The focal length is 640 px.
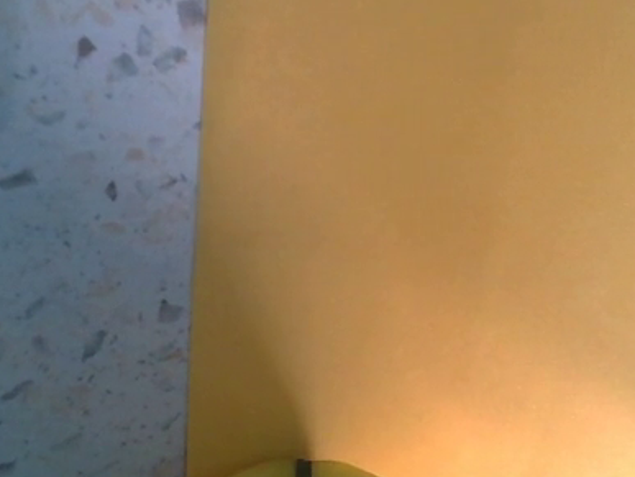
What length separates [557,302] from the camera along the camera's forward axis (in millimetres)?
111

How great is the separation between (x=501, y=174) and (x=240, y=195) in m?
0.039

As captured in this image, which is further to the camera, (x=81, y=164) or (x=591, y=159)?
(x=591, y=159)

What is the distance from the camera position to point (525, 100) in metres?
0.090

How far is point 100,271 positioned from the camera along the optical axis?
0.068m

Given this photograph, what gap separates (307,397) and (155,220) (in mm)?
34

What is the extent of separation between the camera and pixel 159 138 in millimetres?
67

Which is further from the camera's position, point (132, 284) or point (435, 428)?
point (435, 428)

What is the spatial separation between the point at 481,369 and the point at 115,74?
0.073 meters

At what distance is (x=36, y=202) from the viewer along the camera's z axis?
0.203 feet

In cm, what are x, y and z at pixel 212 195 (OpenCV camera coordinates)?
(-1.2, -0.5, 7.2)

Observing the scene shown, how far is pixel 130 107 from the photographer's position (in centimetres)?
6.5

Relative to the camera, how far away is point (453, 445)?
109mm

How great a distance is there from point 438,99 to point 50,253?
0.050m

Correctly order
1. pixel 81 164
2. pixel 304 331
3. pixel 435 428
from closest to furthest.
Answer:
pixel 81 164
pixel 304 331
pixel 435 428

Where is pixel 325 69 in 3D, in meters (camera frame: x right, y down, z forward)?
(0.001, -0.019, 0.074)

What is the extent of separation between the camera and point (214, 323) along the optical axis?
3.04 inches

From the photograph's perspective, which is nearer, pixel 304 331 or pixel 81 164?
pixel 81 164

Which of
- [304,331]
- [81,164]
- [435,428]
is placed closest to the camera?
[81,164]

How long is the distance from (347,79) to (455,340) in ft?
0.147

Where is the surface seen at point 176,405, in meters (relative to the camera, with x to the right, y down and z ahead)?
(-0.017, 0.021, 0.078)

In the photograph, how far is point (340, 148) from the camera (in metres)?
0.078

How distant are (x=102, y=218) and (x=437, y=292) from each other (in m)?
0.049
